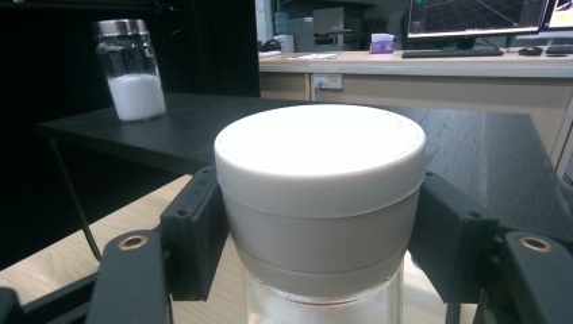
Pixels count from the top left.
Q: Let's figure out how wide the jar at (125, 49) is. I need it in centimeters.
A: Close to 5.1 cm.
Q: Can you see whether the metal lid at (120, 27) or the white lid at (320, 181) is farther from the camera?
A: The metal lid, it's more distant.
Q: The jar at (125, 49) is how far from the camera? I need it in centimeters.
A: 29.0 cm from the camera.
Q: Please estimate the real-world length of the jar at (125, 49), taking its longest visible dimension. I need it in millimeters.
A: close to 97 mm
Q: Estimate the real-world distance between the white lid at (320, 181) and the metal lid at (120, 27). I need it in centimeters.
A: roughly 31.1 cm
